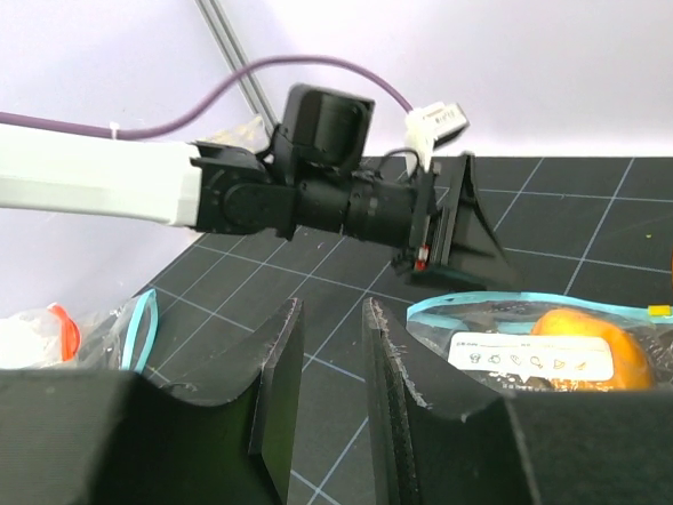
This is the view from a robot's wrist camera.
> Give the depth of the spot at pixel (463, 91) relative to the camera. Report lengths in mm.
648 mm
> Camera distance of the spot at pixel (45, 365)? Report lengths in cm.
54.0 cm
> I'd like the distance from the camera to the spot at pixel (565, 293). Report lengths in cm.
43.0 cm
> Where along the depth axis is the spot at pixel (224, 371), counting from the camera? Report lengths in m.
0.085 m
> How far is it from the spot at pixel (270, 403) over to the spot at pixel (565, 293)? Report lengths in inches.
16.6 in
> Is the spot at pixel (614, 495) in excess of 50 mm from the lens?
No
